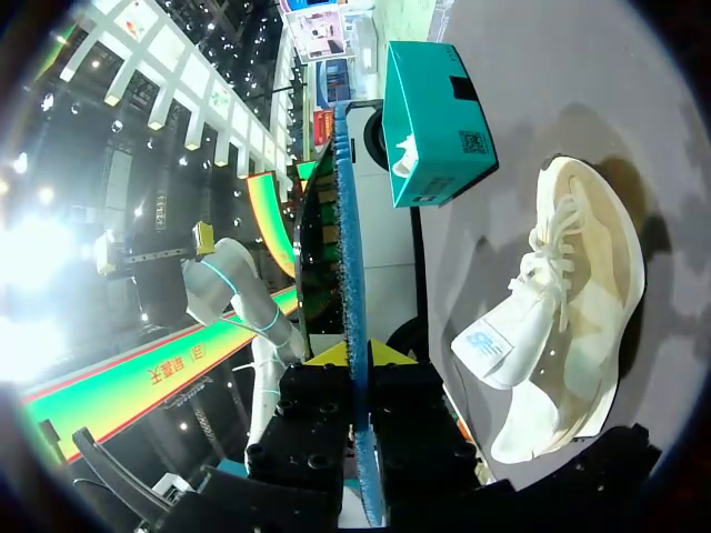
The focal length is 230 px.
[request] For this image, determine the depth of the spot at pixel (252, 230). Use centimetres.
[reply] around 684.6 cm
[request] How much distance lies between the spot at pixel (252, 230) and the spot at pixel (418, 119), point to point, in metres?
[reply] around 7.415 m
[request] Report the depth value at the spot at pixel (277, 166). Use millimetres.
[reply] around 7010 mm
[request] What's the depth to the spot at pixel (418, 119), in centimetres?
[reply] around 31.8 cm
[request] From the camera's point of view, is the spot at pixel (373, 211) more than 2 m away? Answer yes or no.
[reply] yes
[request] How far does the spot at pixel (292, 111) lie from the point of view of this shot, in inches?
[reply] around 272.6 in
